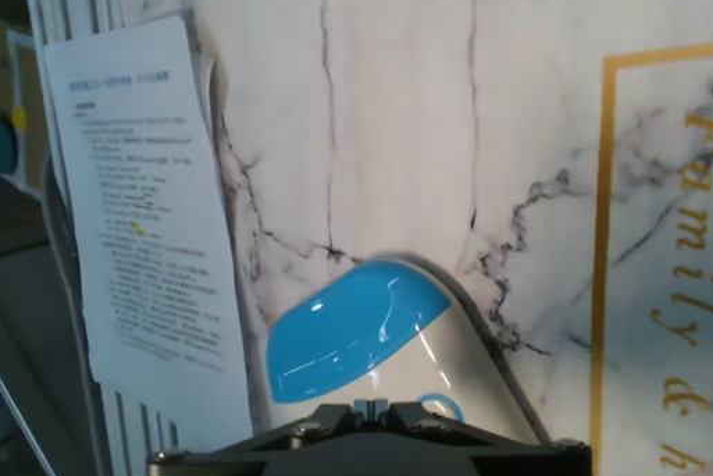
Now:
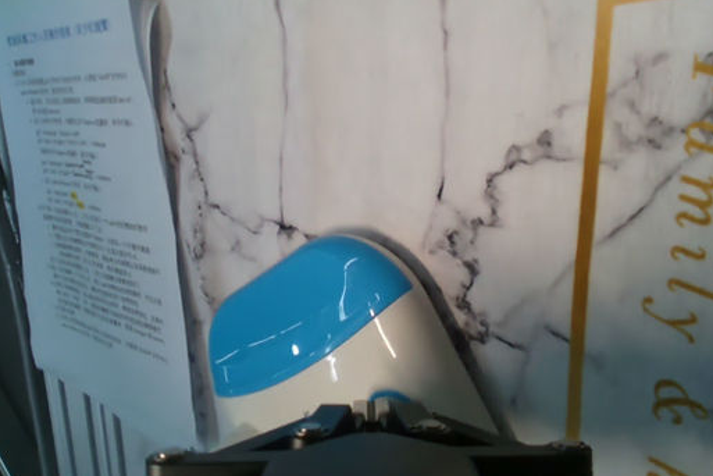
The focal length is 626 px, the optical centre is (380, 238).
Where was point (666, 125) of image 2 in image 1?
[664, 167]
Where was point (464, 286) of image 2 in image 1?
[497, 301]
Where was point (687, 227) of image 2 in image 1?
[686, 250]
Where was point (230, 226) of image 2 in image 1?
[282, 251]
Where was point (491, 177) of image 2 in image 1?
[517, 209]
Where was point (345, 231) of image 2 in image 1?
[388, 256]
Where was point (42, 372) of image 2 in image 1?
[99, 384]
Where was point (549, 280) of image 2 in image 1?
[571, 295]
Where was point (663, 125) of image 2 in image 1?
[662, 167]
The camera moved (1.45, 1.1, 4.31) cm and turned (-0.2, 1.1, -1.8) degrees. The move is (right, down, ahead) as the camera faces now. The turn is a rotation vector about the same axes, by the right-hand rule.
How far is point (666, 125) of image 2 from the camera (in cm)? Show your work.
Same point in image 1: (664, 167)
Lens distortion: small
Corrected for the turn = (664, 167) rotated by (0.2, -1.1, 1.8) degrees = (652, 174)
Parallax in y = 174 - 125 = 49 px
Pixels from centre = 174 - 238 = -64 px
Depth = (focal length × move down - pixels from centre × move ahead) / parallax = (626 × 1.1 - (-64) × 4.31) / 49 = (688.6 - (-275.84)) / 49 = 964.44 / 49 = 19.7 cm
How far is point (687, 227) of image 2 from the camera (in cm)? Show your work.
Same point in image 1: (686, 250)
Lens distortion: small
Corrected for the turn = (686, 250) rotated by (0.2, -1.1, 1.8) degrees = (671, 257)
Parallax in y = 257 - 227 = 30 px
Pixels from centre = 257 - 238 = 19 px
Depth = (focal length × move down - pixels from centre × move ahead) / parallax = (626 × 1.1 - 19 × 4.31) / 30 = (688.6 - 81.89) / 30 = 606.71 / 30 = 20.2 cm
